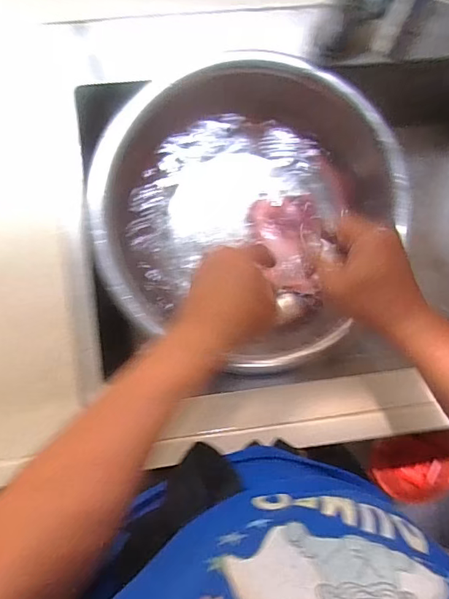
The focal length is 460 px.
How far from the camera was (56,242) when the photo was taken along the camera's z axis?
1.766ft

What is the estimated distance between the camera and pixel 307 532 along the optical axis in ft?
1.001

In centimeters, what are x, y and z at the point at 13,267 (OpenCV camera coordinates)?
(-24.5, -3.7, 53.9)

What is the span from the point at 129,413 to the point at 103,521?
0.236 ft

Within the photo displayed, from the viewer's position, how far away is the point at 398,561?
28.9cm

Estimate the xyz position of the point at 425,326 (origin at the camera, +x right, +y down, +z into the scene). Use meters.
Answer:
(0.165, 0.022, 0.379)

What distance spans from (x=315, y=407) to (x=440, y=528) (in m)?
0.954

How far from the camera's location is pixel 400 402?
22.04 inches

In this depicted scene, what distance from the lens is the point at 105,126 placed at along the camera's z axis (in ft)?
1.745

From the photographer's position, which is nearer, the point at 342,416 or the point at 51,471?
the point at 51,471

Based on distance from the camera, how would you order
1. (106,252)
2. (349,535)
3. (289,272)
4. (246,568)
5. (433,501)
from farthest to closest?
(433,501)
(289,272)
(106,252)
(349,535)
(246,568)

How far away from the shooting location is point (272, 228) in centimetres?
63.7

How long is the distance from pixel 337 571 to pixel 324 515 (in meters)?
0.045

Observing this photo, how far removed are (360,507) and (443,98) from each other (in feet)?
2.373

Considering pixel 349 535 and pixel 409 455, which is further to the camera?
pixel 409 455

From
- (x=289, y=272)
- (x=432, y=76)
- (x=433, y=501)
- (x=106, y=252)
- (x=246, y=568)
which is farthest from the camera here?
(x=433, y=501)

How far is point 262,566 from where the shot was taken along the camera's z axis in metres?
0.265

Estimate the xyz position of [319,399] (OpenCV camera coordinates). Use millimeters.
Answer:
(113, 119, 552)

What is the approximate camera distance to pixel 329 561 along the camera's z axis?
0.941 feet

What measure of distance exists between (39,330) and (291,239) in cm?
34.5

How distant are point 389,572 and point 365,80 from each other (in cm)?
83.8

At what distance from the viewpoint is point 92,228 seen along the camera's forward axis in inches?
20.74
